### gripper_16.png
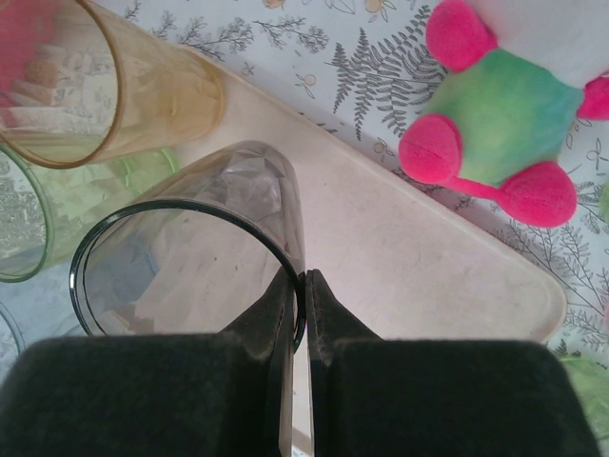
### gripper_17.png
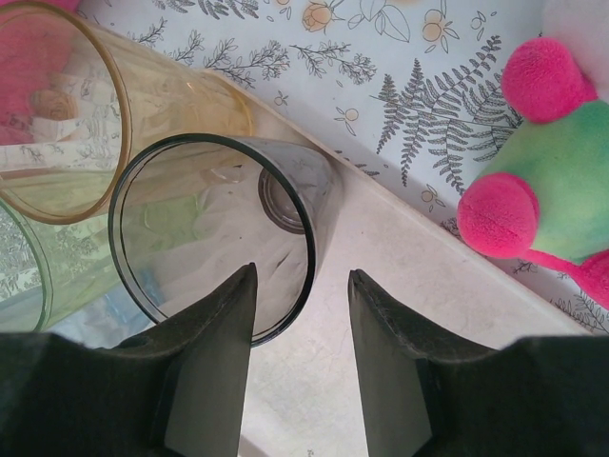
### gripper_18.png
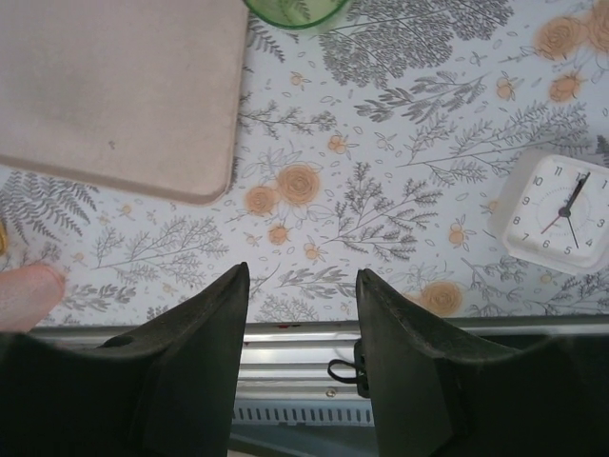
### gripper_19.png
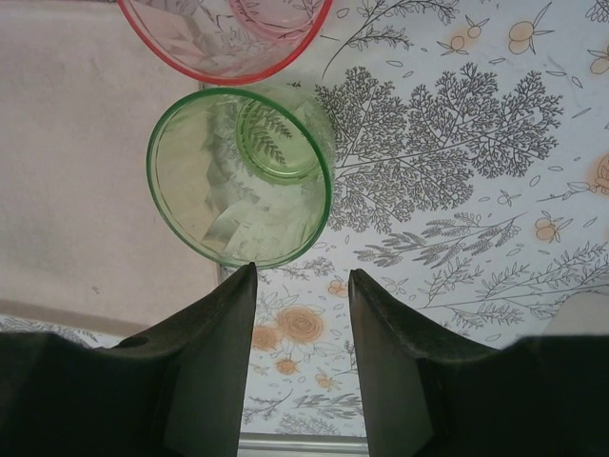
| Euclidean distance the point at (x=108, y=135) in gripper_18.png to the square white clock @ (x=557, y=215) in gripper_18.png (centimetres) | 41.3 |
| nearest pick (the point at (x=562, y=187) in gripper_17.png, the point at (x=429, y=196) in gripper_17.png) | point at (x=562, y=187) in gripper_17.png |
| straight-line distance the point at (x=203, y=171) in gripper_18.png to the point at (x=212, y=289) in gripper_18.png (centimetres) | 26.8 |
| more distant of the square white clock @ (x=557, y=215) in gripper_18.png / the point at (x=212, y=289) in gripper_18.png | square white clock @ (x=557, y=215) in gripper_18.png |
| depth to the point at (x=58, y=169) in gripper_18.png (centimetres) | 38.7 |
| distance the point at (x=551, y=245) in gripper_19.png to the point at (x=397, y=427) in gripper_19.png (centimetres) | 21.9 |
